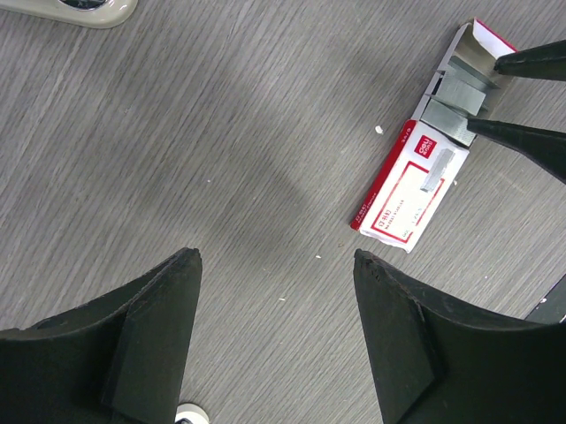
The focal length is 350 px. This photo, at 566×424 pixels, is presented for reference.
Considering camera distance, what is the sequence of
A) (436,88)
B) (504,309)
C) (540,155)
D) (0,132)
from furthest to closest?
(504,309) → (436,88) → (0,132) → (540,155)

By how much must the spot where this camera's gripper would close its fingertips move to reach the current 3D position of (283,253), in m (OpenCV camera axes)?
(0.003, 0.005, 0.054)

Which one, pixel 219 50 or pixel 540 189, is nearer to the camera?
pixel 219 50

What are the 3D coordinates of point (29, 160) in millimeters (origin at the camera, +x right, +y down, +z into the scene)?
(-120, -25, 162)

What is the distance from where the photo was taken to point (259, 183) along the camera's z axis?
187mm

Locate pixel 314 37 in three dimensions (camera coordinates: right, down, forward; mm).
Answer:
(15, -86, 169)

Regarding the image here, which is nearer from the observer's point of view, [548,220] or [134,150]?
[134,150]

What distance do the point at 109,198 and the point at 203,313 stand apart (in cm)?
8.4

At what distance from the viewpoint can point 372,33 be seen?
6.83 inches

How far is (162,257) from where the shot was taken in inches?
7.49

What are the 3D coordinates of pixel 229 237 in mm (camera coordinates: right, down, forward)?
(-30, 13, 194)

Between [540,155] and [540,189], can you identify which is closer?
[540,155]

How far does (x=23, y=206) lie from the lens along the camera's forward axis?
6.62 inches

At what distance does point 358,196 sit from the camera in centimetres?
20.1

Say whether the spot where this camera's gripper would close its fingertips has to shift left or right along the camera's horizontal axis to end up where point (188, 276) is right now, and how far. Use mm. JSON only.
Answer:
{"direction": "left", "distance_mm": 32}

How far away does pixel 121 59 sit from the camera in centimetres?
15.6

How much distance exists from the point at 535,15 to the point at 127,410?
25.4cm

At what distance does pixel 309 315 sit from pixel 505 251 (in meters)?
0.142

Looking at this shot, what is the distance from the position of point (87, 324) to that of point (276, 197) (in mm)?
130

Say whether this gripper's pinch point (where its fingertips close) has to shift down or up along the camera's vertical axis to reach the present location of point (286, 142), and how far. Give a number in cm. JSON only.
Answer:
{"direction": "up", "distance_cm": 5.6}

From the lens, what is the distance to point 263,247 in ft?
0.655

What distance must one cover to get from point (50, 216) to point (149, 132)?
6.6 cm

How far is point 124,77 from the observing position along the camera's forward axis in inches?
6.26

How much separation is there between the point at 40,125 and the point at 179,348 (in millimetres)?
123

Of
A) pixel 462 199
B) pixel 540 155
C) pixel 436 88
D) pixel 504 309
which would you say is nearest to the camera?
pixel 540 155

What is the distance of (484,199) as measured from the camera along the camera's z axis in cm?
21.9

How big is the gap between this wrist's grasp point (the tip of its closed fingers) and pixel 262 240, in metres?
0.050
